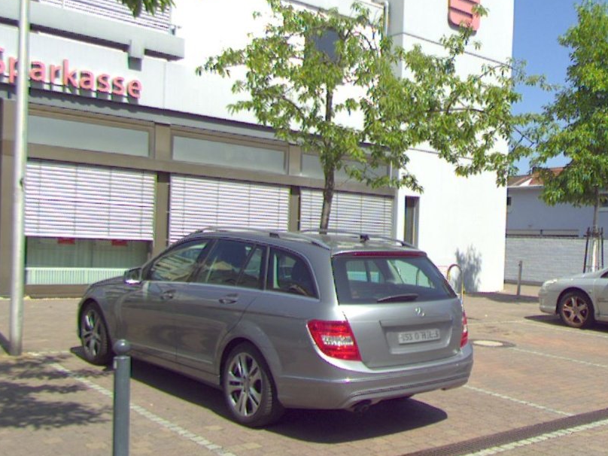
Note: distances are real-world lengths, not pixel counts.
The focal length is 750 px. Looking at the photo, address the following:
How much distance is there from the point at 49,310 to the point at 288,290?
727 cm

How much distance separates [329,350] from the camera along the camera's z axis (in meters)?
5.14

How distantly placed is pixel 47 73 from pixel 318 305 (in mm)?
9982

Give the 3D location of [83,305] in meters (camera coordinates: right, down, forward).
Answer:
(-2.26, 0.78, 8.08)

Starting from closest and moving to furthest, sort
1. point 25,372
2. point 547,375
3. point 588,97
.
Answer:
point 25,372 → point 547,375 → point 588,97

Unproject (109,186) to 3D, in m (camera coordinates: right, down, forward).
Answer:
(-3.49, -0.72, 14.19)

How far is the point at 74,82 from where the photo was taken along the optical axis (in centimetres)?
1384

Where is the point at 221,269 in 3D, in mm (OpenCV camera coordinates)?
(-705, 355, 6662)

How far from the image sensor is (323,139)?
1152 centimetres

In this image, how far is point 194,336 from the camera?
6265mm

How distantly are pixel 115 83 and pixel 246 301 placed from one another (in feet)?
31.1

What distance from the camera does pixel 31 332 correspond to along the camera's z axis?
9629 millimetres

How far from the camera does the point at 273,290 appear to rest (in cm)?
566

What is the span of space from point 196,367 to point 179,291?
2.16 feet

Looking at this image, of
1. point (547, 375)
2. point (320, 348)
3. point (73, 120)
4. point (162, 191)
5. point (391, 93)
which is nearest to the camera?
point (320, 348)

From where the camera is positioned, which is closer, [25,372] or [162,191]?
[25,372]

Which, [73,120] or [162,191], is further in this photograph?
[162,191]

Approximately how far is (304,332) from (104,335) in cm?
308

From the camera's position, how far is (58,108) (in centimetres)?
1383

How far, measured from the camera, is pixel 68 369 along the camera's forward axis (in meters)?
7.47

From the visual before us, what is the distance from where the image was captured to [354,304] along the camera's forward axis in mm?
5197

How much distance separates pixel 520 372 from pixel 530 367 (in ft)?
1.25

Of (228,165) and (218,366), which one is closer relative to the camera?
(218,366)
